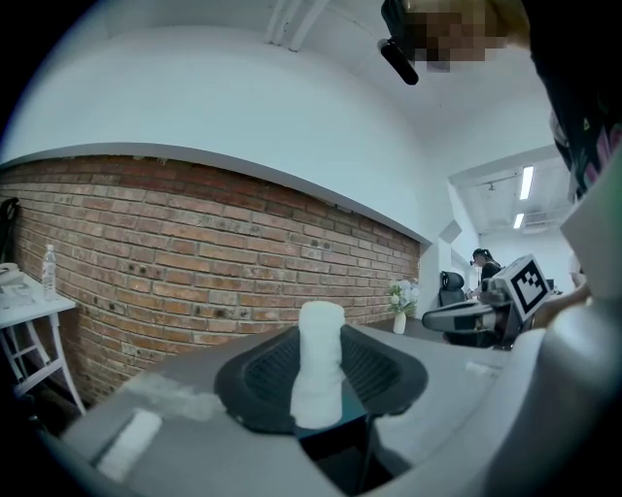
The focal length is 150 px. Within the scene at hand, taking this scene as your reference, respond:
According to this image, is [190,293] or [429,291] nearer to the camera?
[190,293]

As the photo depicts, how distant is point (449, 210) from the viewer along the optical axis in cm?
102.6

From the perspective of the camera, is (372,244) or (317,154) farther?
(372,244)

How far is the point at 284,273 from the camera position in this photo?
64.0 cm

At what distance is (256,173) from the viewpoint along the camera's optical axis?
1.753 ft

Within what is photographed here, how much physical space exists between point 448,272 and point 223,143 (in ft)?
5.683

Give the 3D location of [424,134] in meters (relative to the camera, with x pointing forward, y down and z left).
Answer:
(0.890, -1.043, -0.943)

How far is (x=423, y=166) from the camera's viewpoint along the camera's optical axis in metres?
0.996

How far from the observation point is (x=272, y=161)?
1.646 feet

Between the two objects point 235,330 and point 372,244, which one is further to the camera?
point 372,244

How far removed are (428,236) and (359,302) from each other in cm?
85.1

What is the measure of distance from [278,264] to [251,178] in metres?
0.410

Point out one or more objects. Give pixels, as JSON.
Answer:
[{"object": "white roll", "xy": [320, 354]}]

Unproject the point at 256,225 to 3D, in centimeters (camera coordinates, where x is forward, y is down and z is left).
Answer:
(59.4, -12.1, 25.2)

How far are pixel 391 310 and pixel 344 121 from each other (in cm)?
109.6

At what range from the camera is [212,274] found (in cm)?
50.1

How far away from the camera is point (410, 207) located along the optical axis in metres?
0.930

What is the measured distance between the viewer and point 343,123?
67.6 cm
